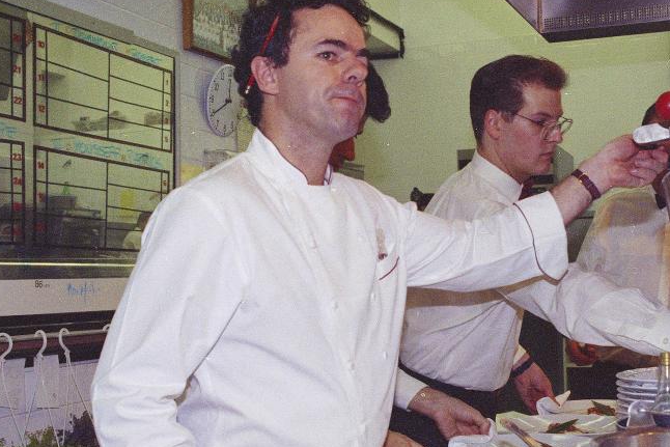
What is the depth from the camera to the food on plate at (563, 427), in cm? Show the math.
Edges: (546, 430), (577, 427)
Real size across the line of sight ≈ 7.8 cm
Apparent size = √((577 - 546)² + (430 - 427)²) = 31 px
Focal length ≈ 920 px
Depth = focal length × real size / apparent size = 920 × 7.8 / 31 = 231.5 cm
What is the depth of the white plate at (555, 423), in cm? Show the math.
Edges: (495, 422), (616, 426)
Real size across the line of sight ≈ 31.9 cm
Apparent size = √((616 - 495)² + (426 - 422)²) = 121 px
Depth = focal length × real size / apparent size = 920 × 31.9 / 121 = 242.5 cm
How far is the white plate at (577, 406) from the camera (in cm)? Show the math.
Edges: (552, 406), (615, 408)
Real size across the line of sight ≈ 19.6 cm
Apparent size = √((615 - 552)² + (408 - 406)²) = 63 px
Depth = focal length × real size / apparent size = 920 × 19.6 / 63 = 286.2 cm
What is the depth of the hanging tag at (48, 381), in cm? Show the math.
Edges: (47, 355), (47, 408)
Real size across the line of sight ≈ 18.4 cm
Apparent size = 408 - 355 = 53 px
Depth = focal length × real size / apparent size = 920 × 18.4 / 53 = 319.4 cm
